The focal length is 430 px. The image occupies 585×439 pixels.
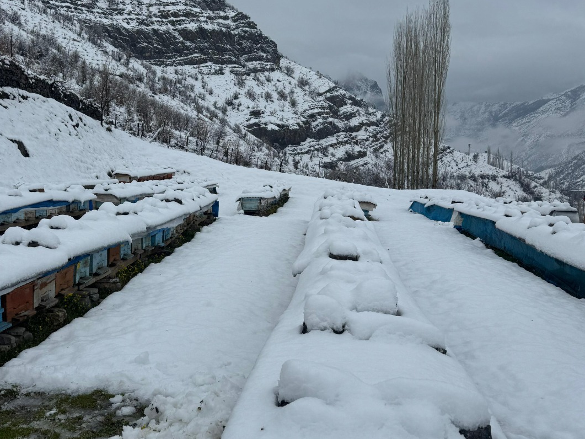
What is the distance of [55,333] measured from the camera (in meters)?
4.24

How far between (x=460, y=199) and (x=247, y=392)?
14.8 m

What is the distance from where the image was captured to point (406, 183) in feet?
97.3

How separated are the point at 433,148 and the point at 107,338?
26.3 meters

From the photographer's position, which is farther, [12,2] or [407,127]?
[12,2]

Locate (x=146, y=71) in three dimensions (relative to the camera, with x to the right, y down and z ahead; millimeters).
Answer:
(-20561, -20725, 59183)

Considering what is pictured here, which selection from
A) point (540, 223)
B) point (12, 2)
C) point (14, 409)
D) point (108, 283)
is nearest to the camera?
point (14, 409)

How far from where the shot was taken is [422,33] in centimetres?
2715

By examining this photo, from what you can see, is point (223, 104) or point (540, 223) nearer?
point (540, 223)

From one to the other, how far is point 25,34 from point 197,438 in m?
48.1

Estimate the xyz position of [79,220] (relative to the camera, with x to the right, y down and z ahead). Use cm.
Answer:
(-283, 1, 551)

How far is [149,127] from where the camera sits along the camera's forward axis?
3404 centimetres

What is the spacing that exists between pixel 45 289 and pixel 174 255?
12.1 feet

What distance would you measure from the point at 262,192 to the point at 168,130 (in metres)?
23.4

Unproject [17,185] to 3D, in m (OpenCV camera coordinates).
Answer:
(-8.20, -1.02, 12.23)

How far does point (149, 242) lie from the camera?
7.12m

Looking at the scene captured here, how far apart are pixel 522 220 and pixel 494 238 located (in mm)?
1434

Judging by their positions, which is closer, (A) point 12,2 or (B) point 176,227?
(B) point 176,227

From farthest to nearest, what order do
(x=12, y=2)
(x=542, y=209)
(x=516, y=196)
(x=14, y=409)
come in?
(x=516, y=196), (x=12, y=2), (x=542, y=209), (x=14, y=409)

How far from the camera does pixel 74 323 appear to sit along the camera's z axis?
4542 millimetres

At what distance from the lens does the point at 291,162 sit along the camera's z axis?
224ft

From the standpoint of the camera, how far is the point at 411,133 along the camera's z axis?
1133 inches

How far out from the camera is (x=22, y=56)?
29.2 m
